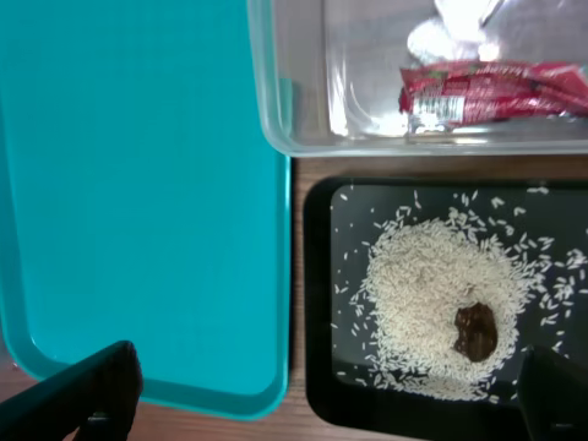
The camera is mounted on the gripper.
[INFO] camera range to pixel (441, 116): 26 cm
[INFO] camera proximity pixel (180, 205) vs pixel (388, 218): Pixel (388, 218)
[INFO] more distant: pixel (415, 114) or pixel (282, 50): Pixel (415, 114)
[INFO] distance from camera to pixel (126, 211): 37 cm
